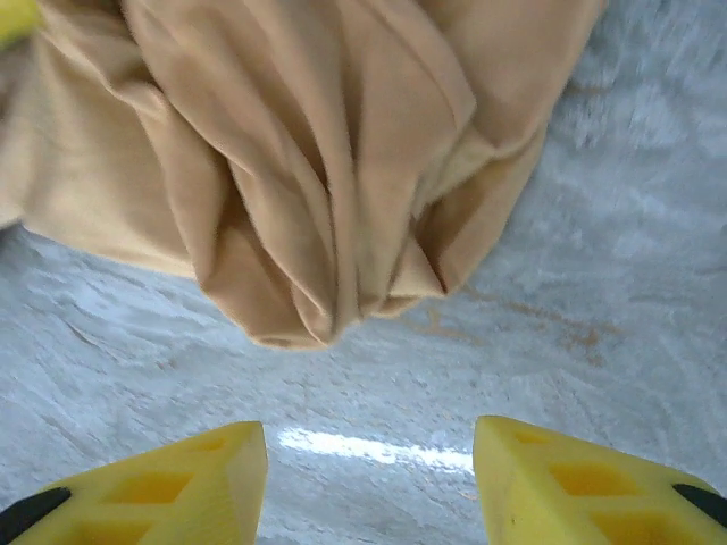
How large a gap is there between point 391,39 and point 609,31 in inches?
2.83

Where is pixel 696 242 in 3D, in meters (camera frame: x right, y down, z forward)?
(0.098, -0.009, 0.130)

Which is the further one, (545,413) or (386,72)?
(545,413)

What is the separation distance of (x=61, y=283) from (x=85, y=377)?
0.052 m

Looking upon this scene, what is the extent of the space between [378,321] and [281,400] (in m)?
0.057

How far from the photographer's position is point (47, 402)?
24.4 centimetres

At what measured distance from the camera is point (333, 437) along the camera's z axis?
17.8cm

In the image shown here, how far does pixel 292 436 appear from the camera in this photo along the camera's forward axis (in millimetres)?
186

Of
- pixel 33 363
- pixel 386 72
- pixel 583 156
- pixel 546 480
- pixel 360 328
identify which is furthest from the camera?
pixel 33 363

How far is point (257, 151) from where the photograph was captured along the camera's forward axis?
4.63 inches

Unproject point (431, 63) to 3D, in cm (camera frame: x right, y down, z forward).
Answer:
(1.8, -5.7, 12.0)

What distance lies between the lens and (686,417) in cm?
13.3

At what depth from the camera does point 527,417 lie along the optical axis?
150 mm

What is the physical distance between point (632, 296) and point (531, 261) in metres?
0.032

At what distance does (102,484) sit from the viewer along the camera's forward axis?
63 mm

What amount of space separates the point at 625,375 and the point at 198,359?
0.561 ft

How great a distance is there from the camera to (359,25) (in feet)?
0.389

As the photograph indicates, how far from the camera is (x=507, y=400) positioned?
0.500ft

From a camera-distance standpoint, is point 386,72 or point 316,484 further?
point 316,484

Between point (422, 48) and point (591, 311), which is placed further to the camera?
point (591, 311)

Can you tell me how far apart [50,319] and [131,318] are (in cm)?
6.1

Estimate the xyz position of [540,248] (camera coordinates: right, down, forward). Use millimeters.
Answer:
(58, -8, 146)

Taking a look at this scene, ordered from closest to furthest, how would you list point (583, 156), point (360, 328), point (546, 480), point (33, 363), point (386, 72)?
point (546, 480) < point (386, 72) < point (583, 156) < point (360, 328) < point (33, 363)
